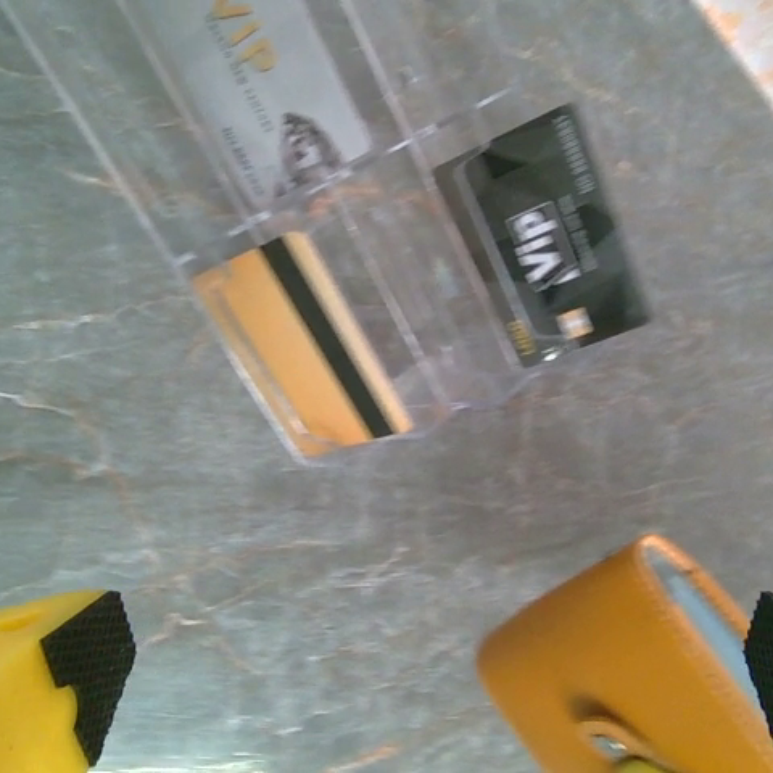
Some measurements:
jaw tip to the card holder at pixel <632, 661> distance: 122 millimetres
